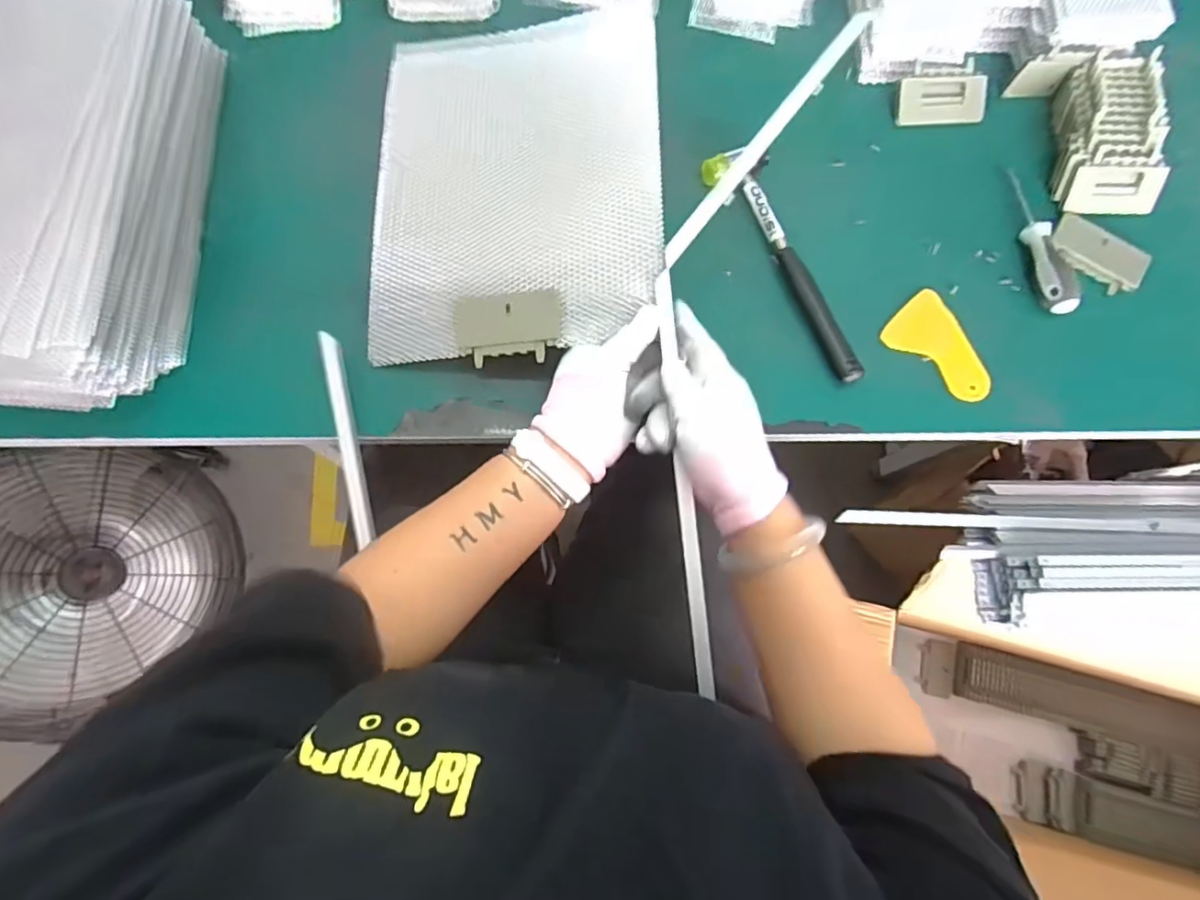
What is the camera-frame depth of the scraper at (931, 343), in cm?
52.7
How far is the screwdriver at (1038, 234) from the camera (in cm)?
54.1
